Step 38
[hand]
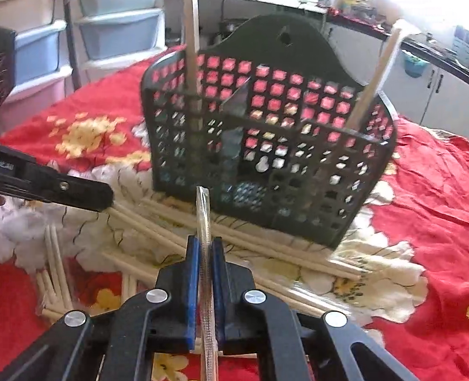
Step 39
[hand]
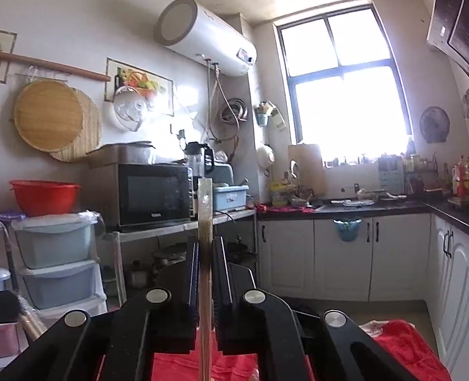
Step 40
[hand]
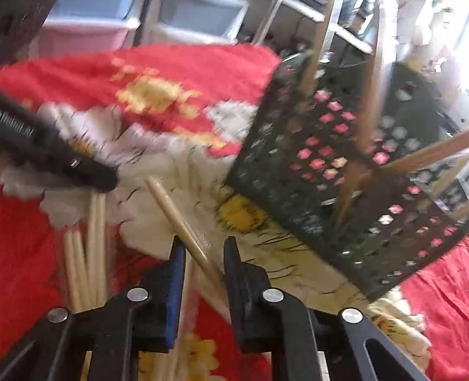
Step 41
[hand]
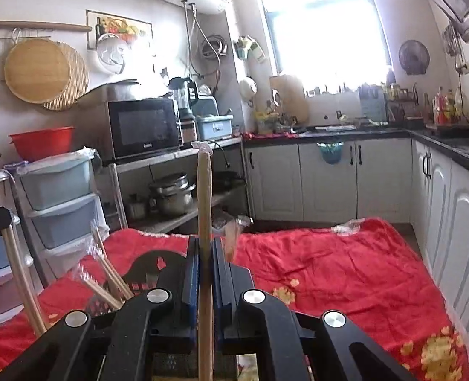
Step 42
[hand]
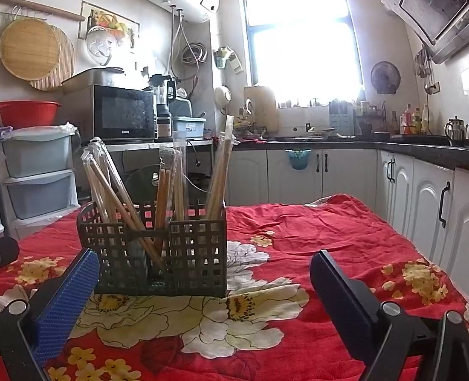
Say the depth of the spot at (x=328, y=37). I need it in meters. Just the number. 2.134
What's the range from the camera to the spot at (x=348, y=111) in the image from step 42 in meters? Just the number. 2.104
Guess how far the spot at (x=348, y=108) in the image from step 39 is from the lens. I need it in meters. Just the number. 2.142
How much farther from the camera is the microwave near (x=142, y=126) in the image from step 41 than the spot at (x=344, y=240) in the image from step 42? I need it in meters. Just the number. 0.695
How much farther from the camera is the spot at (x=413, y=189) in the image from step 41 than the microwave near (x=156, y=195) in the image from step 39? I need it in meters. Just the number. 0.322
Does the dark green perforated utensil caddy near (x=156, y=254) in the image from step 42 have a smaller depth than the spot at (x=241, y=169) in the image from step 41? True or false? True
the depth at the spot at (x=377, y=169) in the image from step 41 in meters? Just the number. 1.559
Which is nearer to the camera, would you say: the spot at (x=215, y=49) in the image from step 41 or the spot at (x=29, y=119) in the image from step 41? spot at (x=29, y=119) in the image from step 41
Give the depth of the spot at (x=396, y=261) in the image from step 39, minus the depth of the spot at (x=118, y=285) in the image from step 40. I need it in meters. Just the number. 1.278
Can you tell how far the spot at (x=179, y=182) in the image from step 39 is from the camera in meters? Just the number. 1.209
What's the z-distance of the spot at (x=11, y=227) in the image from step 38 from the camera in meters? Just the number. 0.172
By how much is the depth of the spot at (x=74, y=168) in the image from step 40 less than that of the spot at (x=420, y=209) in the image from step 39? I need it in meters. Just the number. 1.191
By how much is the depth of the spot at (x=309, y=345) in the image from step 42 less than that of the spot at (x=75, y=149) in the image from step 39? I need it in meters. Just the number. 0.893
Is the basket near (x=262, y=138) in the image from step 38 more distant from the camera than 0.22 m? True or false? False
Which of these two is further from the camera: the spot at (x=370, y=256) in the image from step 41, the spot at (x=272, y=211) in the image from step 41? spot at (x=272, y=211) in the image from step 41
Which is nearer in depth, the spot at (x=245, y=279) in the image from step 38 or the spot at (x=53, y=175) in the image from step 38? spot at (x=245, y=279) in the image from step 38
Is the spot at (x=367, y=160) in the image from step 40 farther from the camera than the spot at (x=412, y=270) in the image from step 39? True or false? False
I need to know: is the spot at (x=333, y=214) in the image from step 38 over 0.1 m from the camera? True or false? True
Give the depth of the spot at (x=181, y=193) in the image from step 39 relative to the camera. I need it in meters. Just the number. 1.217
